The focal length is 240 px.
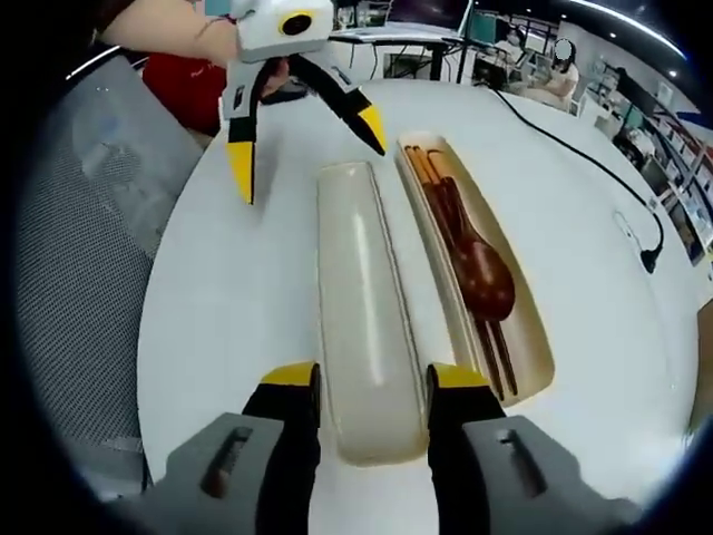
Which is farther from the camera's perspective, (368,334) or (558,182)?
(558,182)

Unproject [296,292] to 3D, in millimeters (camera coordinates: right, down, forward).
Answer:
(-47, 20, 150)

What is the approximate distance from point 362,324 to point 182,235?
0.656 ft

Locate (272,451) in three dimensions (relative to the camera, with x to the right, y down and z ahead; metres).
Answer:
(-0.026, 0.051, 0.043)

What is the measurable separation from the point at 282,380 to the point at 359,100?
8.67 inches

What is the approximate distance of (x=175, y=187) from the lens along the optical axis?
0.729 ft

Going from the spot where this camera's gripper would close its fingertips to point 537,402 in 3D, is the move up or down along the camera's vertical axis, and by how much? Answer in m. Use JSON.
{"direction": "down", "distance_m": 0.037}

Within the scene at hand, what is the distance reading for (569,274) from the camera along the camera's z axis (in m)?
0.151

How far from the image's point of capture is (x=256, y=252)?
6.59 inches

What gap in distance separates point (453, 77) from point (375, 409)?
2.103m

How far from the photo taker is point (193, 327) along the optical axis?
13.4cm

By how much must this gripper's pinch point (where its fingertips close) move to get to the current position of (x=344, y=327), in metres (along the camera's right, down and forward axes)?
(-0.025, -0.018, 0.001)

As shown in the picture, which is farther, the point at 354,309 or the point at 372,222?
the point at 372,222

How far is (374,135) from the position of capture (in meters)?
0.192

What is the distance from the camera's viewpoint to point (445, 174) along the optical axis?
19.6 centimetres

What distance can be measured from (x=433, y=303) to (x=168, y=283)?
0.717ft

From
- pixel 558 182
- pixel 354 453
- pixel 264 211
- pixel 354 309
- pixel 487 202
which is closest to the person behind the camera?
pixel 354 453

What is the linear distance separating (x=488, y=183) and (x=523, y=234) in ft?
0.221

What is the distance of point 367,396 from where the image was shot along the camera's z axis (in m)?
0.108

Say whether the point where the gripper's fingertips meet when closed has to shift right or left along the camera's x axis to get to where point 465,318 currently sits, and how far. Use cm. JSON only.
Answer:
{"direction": "right", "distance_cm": 4.1}

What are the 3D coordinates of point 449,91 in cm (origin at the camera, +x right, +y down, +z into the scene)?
(16.8, -35.2, 37.4)

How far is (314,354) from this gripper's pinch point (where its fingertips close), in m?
0.043

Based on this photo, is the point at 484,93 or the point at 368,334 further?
the point at 484,93

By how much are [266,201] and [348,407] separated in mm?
181

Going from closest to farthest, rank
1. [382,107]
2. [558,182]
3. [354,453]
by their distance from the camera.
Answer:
[354,453], [558,182], [382,107]

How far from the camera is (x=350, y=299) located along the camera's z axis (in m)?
0.138

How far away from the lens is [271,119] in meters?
0.304
